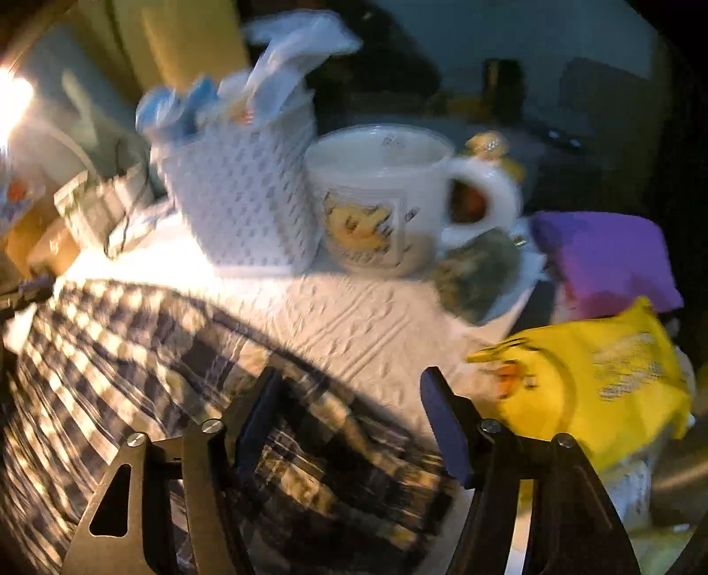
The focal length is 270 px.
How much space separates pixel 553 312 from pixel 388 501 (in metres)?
0.150

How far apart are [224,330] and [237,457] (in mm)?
90

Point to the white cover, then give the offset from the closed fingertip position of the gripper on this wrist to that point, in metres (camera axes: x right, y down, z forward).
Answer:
[367,319], offset (0.009, -0.026, 0.038)

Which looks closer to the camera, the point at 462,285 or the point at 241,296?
the point at 462,285

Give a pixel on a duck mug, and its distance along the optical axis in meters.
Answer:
(384, 199), 0.139 meters

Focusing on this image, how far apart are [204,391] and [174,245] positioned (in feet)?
0.652

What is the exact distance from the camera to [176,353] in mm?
133

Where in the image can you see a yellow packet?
(597,389)

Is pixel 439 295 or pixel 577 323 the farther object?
pixel 439 295

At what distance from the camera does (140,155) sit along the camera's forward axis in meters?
0.207

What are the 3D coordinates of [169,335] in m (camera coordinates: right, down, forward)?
(-0.113, 0.020, 0.142)

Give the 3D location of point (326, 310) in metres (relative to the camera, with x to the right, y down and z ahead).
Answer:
(-0.016, 0.005, 0.175)

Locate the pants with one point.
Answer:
(132,354)

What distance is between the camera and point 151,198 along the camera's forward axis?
26.4 cm

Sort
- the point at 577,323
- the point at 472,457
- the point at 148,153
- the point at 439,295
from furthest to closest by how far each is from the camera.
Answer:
1. the point at 148,153
2. the point at 439,295
3. the point at 577,323
4. the point at 472,457

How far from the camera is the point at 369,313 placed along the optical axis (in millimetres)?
170

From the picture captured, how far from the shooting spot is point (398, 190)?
0.135 metres

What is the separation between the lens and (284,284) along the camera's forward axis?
19.2 cm

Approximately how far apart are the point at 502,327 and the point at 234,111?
189 millimetres

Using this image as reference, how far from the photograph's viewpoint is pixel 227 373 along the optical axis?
0.123m

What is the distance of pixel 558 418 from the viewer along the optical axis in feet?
0.241
